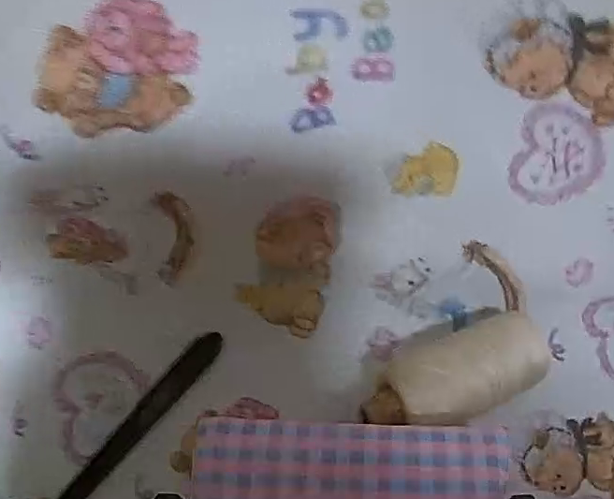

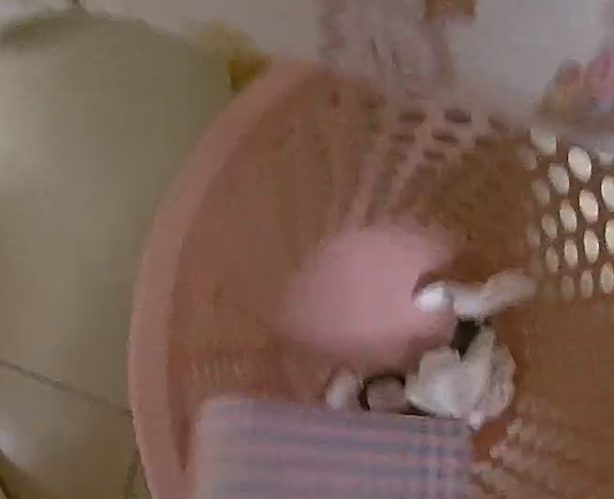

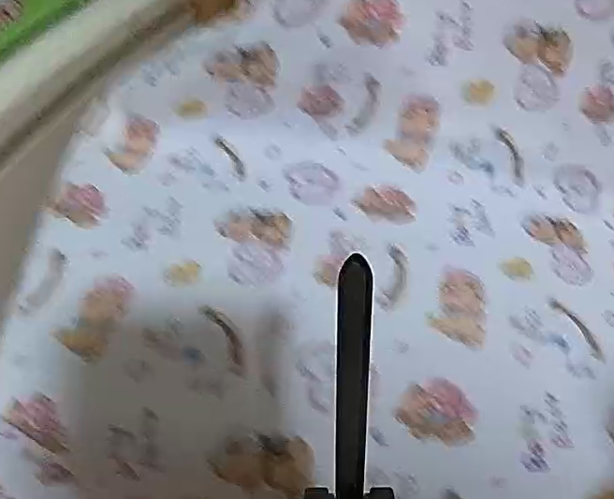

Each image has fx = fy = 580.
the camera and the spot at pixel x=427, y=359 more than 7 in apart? yes
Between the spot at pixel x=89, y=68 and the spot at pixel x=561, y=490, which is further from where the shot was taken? spot at pixel x=89, y=68
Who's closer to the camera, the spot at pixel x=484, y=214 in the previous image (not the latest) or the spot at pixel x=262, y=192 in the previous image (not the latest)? spot at pixel x=262, y=192 in the previous image (not the latest)
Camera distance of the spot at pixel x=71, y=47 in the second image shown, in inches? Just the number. 14.5
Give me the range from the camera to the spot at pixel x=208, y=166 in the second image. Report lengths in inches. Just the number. 6.1
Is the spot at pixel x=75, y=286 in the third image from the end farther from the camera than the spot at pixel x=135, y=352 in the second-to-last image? yes
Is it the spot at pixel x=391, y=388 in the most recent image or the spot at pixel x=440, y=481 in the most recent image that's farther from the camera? spot at pixel x=391, y=388 in the most recent image
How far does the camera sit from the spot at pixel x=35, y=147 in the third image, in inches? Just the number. 15.5
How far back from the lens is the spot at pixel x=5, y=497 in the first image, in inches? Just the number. 5.5
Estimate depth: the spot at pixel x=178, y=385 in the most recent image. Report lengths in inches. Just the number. 8.8
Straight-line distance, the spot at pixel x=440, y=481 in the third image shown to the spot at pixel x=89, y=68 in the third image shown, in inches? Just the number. 15.8
